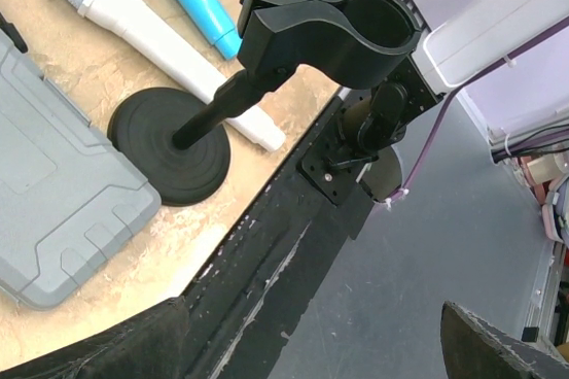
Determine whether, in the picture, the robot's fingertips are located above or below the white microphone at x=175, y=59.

Below

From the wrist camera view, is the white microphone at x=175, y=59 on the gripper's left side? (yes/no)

Yes

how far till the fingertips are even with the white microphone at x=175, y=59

29.9 cm

